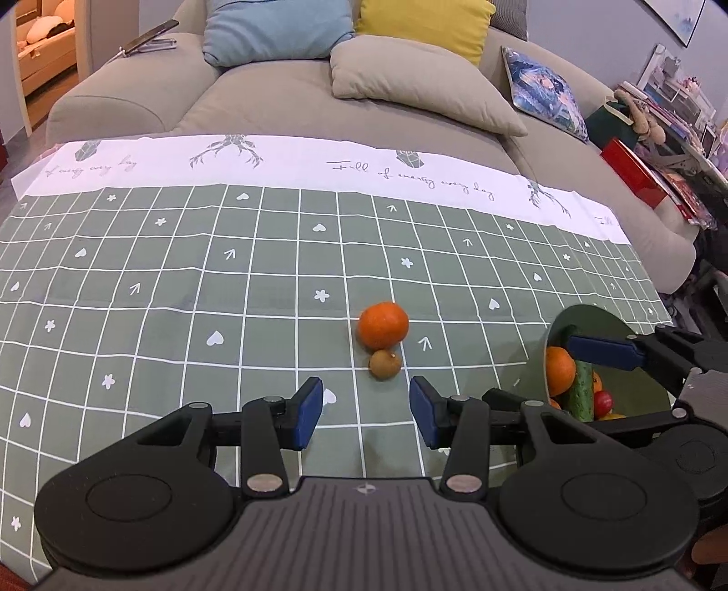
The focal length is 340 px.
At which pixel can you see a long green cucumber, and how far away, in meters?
(583, 391), 0.258 meters

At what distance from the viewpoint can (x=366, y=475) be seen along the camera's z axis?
23.2cm

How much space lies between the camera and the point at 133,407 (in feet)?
0.70

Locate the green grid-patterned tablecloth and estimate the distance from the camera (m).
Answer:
(182,282), 0.293 m

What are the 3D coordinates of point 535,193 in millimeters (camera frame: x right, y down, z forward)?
(325, -210, 567)

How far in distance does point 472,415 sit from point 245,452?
0.06m

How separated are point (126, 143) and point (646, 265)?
1.39 metres

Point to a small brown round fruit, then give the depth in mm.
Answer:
(385, 364), 272 mm

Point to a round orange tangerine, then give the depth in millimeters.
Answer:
(383, 324), 275 millimeters

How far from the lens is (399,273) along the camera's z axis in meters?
0.36

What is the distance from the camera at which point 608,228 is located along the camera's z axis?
57.8 cm

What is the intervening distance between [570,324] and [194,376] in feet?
1.14

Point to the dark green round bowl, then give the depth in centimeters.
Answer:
(637, 391), 27.5 centimeters

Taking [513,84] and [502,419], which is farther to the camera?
[513,84]

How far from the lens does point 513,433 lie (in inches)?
3.52

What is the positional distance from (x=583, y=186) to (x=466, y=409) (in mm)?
842

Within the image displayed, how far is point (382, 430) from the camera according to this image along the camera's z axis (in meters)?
0.26

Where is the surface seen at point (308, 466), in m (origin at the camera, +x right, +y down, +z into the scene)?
(-0.042, 0.120, 0.228)

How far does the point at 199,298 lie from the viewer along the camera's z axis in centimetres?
28.7

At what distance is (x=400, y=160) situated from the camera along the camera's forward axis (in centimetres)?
51.6

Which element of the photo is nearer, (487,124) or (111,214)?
(111,214)

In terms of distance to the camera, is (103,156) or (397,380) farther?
(103,156)
